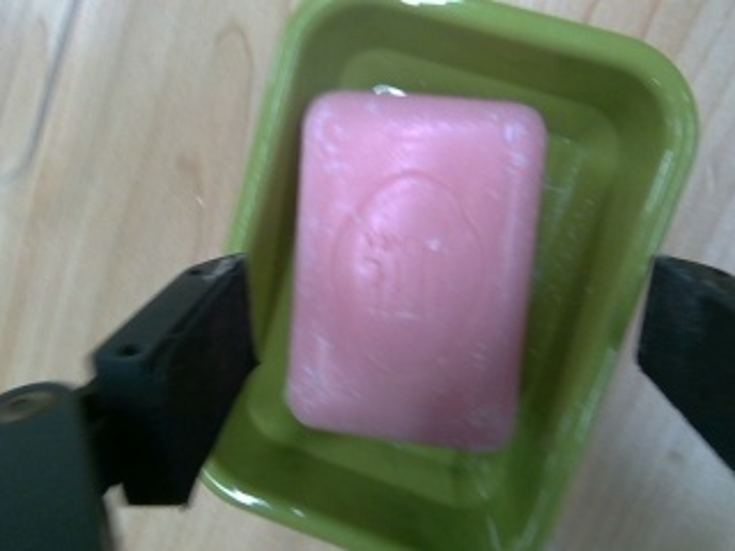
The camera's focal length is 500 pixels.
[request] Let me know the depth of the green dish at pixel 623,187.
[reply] 11.0 centimetres
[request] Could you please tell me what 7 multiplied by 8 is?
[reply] Seven multiplied by eight is 56.
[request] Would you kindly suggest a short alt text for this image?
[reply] Pink soap in a green dish
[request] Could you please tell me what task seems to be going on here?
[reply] The gripper seems to be positioned to pick up the soap or its dish.
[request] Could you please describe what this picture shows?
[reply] A pink bar of soap sits in a glossy green dish on a light wooden surface, with dark gripper jaws on either side.
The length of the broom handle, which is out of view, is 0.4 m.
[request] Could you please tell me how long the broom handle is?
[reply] 0.4 m
